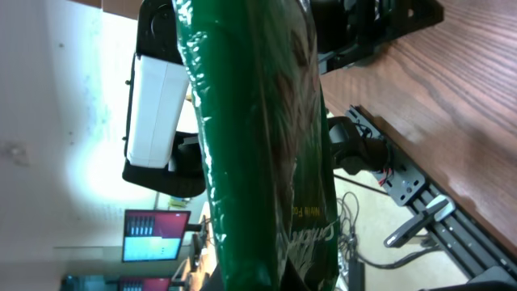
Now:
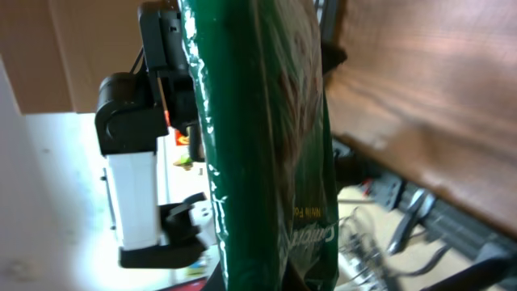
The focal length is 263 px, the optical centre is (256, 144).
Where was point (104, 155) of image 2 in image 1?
[139, 55]
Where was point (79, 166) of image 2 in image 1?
[91, 71]
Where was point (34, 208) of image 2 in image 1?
[39, 99]
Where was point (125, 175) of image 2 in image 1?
[154, 85]
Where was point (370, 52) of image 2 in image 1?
[445, 34]
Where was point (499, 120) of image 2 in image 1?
out of view
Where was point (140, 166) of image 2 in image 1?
[173, 80]
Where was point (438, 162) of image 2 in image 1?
[475, 173]
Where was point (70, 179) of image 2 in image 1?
[80, 81]
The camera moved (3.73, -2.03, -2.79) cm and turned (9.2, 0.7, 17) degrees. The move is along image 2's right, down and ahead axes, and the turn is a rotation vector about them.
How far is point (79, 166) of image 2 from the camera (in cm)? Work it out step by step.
Match in image 1: (91, 71)
Lens distortion: small
Without the rotation = (91, 71) rotated by (-9.2, -0.7, -17) degrees = (81, 165)
Shift in x = 81 - 79 = 2 px, too small to triangulate
Estimated depth ≈ 237.0 cm
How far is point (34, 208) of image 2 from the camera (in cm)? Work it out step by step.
Match in image 1: (39, 99)
Lens distortion: small
Without the rotation = (39, 99) rotated by (-9.2, -0.7, -17) degrees = (35, 207)
Shift in x = 35 - 34 = 1 px, too small to triangulate
Estimated depth ≈ 234.5 cm
